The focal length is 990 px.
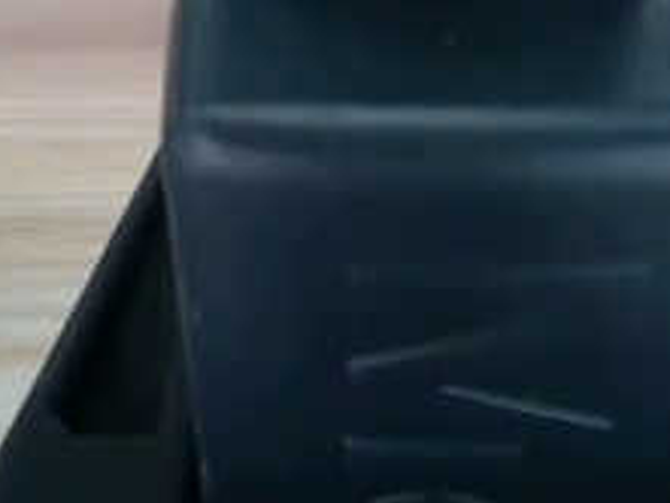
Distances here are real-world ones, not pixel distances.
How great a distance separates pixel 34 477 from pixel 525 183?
0.148 feet

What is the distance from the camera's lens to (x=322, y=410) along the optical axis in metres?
0.06

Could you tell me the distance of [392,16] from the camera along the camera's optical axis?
5.9 centimetres

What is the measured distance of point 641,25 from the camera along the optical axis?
0.06 metres

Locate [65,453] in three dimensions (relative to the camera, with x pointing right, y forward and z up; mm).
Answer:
(-21, 78, -16)

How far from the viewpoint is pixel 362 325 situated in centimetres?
6.0

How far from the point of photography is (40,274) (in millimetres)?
246

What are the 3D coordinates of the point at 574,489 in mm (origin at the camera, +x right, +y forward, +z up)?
(16, 69, -16)

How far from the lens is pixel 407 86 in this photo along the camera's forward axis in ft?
0.18

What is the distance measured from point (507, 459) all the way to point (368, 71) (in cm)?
2.8

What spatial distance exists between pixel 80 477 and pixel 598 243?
0.143ft

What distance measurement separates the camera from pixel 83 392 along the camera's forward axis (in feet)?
0.28

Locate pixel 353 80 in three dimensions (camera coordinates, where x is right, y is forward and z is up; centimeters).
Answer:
(0.1, 5.4, 1.0)

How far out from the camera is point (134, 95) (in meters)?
0.31

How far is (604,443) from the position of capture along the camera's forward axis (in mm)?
66
